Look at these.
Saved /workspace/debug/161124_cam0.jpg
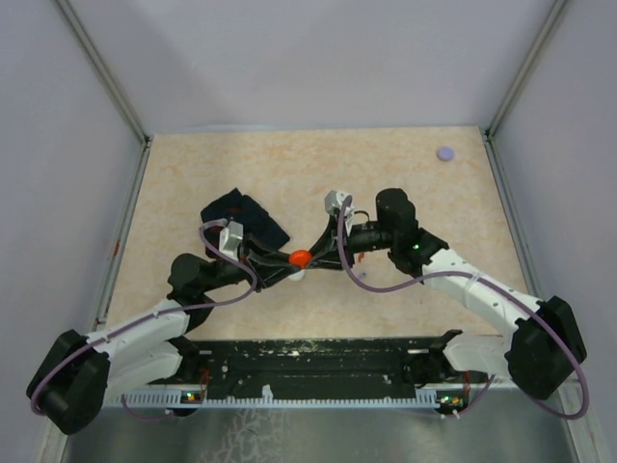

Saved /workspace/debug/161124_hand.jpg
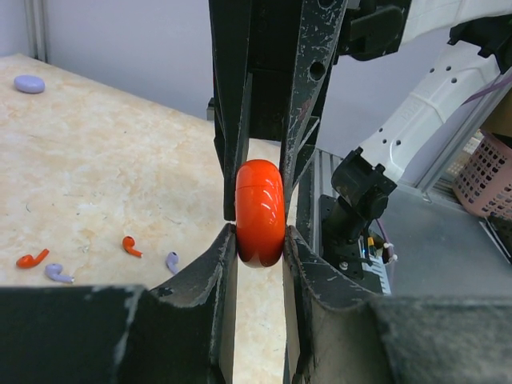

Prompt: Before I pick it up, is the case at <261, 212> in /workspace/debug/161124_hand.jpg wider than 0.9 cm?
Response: Yep.

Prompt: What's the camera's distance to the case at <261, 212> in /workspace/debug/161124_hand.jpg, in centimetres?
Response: 12

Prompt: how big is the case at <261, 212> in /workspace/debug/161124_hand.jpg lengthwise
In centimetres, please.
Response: 4

